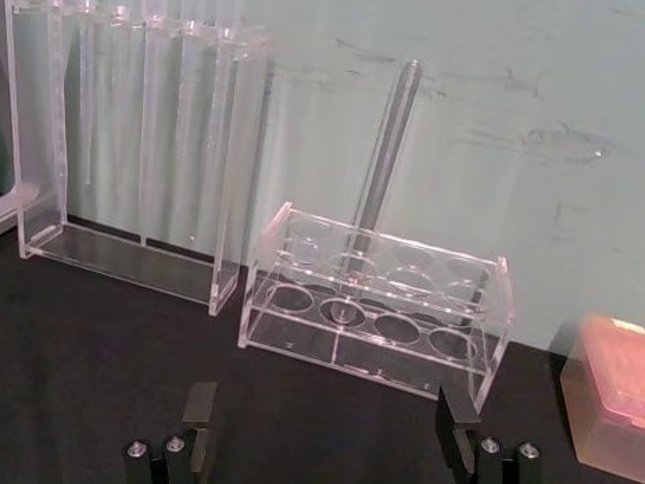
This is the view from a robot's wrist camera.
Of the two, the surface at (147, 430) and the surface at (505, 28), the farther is the surface at (505, 28).
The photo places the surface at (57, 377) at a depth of 29.8 cm.
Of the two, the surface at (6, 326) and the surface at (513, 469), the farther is the surface at (6, 326).
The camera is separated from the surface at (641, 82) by 32.3 cm.
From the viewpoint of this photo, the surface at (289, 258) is 40.4 cm away.
